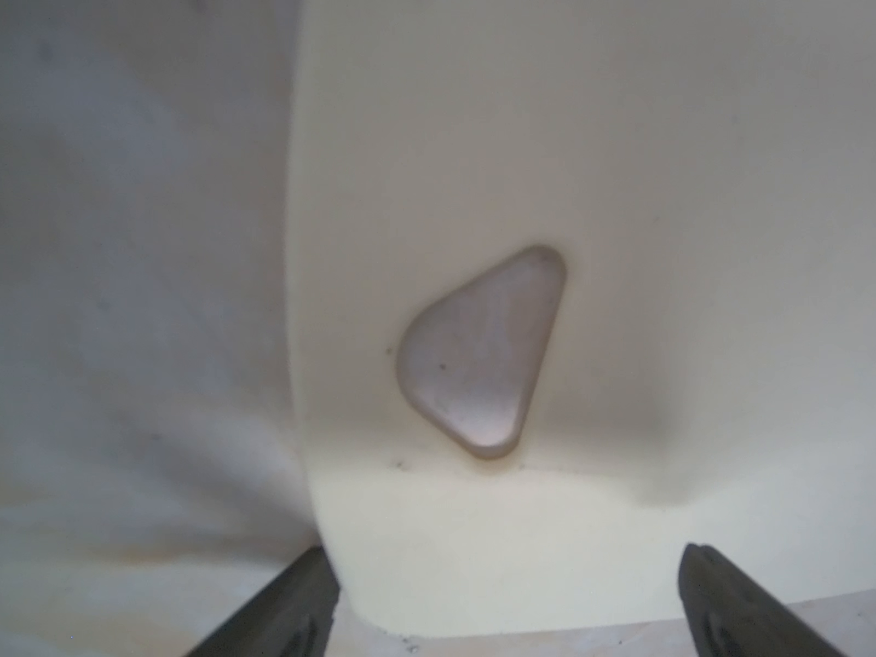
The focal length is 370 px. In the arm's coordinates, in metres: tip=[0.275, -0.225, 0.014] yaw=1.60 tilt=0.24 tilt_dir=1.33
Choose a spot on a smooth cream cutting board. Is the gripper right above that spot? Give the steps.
Smooth cream cutting board: at (754, 162)
Where the gripper would land: (492, 540)
Offset right in the picture ≈ 0.048 m
Offset up in the picture ≈ 0.084 m
Picture right, in the arm's axes = (cos(yaw), sin(yaw)) = (cos(1.60), sin(1.60)) = (-0.029, 1.000)
Picture up, in the arm's axes = (-sin(yaw), cos(yaw)) = (-1.000, -0.029)
Move = offset right × picture right + offset up × picture up = 0.048 × (-0.029, 1.000) + 0.084 × (-1.000, -0.029) = (-0.085, 0.046) m
New position = tip + move = (0.275, -0.225) + (-0.085, 0.046) = (0.190, -0.179) m
Length of the move = √((-0.085)² + 0.046²) = 0.097 m
Lined up (within 0.02 m)? 0.097 ≥ 0.02, so no
